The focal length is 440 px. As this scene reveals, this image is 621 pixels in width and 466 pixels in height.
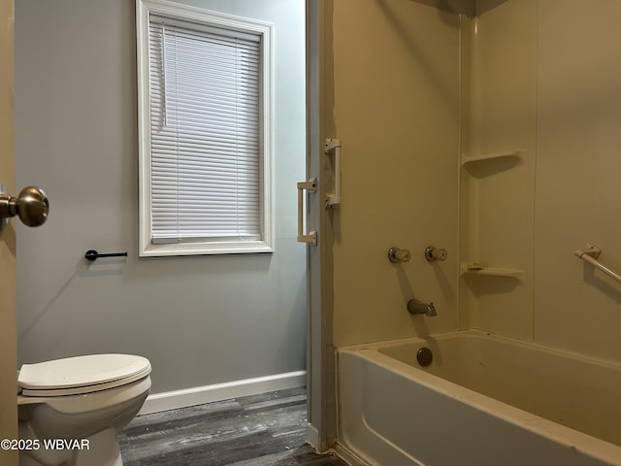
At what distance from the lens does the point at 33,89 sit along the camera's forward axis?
7.16 feet

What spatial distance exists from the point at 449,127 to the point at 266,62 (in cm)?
123

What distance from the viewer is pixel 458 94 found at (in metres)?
2.28

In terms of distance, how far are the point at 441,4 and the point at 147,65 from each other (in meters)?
1.60

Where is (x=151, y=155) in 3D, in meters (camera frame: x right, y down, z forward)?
(-0.90, -0.44, 2.48)

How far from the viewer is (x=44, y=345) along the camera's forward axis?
221cm

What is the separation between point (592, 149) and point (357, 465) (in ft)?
5.28

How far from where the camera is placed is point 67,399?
4.84ft

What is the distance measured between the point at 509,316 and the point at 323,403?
0.99 meters

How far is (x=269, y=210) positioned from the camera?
2775 millimetres

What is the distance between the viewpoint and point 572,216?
6.03 ft

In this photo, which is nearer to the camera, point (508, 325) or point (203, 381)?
point (508, 325)

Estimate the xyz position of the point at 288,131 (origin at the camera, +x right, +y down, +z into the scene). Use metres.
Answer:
(-0.14, -0.66, 2.84)

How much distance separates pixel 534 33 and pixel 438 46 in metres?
0.44

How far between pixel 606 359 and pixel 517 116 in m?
1.13

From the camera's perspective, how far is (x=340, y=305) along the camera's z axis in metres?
2.00

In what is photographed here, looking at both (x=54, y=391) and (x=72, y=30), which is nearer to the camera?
(x=54, y=391)

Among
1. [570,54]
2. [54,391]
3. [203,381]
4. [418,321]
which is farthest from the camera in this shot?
[203,381]

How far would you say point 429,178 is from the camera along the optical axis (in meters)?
2.21

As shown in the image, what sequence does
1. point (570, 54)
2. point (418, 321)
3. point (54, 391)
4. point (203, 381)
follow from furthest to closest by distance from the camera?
1. point (203, 381)
2. point (418, 321)
3. point (570, 54)
4. point (54, 391)

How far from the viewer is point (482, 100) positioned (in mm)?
2277

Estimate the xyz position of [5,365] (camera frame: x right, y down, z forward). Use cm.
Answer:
(-52, 22, 74)
